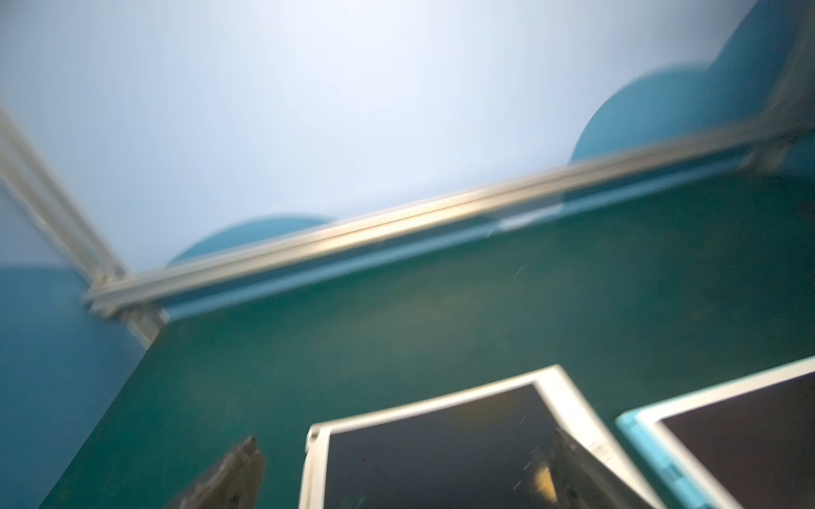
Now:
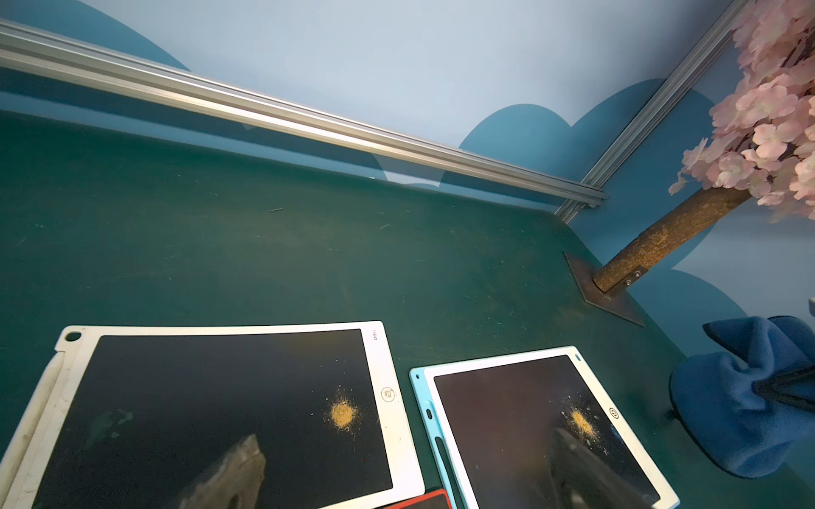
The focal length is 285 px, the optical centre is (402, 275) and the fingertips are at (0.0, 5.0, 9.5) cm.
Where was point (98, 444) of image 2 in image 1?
out of view
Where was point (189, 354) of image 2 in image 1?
[390, 437]
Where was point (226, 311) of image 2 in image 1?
[407, 391]
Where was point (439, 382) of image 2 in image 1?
[671, 426]
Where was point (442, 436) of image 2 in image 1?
[714, 501]
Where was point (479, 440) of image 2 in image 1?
[777, 498]
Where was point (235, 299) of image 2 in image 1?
[410, 379]
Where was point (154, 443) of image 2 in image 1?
out of view
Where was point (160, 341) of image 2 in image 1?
[367, 429]
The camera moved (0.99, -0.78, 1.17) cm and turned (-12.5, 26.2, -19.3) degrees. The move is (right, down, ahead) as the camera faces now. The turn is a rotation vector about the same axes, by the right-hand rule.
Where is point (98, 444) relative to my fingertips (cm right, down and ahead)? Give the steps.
Match in image 1: out of view, so can't triangulate
Estimated depth ≈ 17.4 cm
Right of the camera ≈ -18.8 cm
Down from the camera ≈ 9.7 cm
Offset = (right, down, depth) - fingertips = (-18.8, 9.7, 17.4) - (0.0, 5.0, 9.5) = (-18.8, 4.7, 7.9) cm
Between the fingers? no
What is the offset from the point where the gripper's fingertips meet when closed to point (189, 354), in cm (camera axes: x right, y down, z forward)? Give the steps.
Match in image 1: (390, 437)
Lens distortion: small, but non-square pixels can throw off triangulation
Estimated depth ≈ 22.3 cm
Right of the camera ≈ -16.8 cm
Down from the camera ≈ 5.7 cm
Offset = (right, down, depth) - fingertips = (-16.8, 5.7, 22.3) - (0.0, 5.0, 9.5) = (-16.8, 0.7, 12.8) cm
Between the fingers? no
